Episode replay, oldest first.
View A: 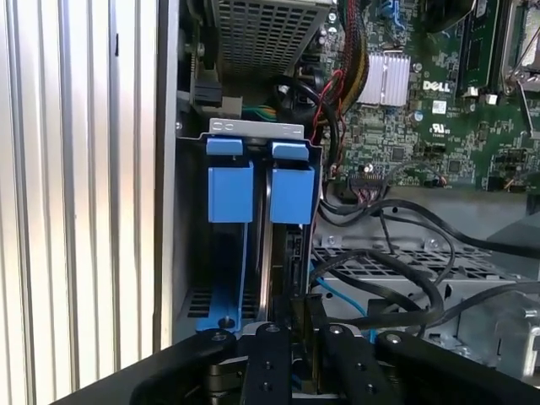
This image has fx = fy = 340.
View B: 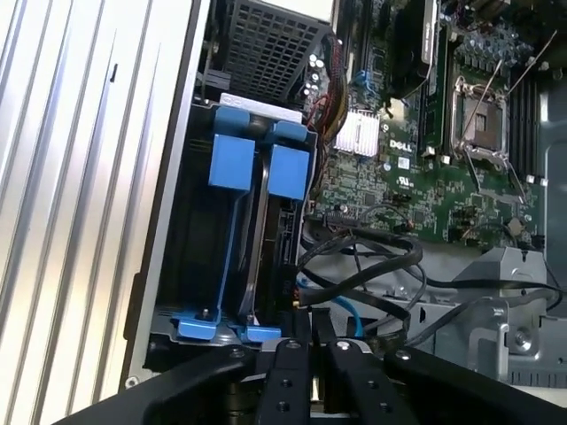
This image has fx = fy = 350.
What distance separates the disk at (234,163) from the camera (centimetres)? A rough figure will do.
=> 17 cm
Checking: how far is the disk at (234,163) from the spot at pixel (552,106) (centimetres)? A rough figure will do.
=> 43 cm
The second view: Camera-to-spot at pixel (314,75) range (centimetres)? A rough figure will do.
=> 34 cm
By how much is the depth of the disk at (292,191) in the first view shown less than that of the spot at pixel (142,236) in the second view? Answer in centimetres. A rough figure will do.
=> 15 cm
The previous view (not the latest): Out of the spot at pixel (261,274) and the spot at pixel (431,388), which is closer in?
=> the spot at pixel (431,388)
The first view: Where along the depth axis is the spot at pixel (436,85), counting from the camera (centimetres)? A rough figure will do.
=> 30 cm
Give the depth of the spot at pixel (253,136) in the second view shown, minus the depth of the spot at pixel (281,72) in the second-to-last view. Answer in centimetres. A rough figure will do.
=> -7 cm
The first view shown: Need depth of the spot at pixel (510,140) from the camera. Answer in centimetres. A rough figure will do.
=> 32 cm
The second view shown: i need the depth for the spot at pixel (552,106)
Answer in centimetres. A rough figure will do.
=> 41 cm
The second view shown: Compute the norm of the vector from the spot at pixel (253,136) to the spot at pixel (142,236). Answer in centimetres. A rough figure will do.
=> 18 cm
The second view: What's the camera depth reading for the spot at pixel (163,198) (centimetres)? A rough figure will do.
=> 15 cm
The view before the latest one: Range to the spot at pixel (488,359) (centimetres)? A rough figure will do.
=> 21 cm
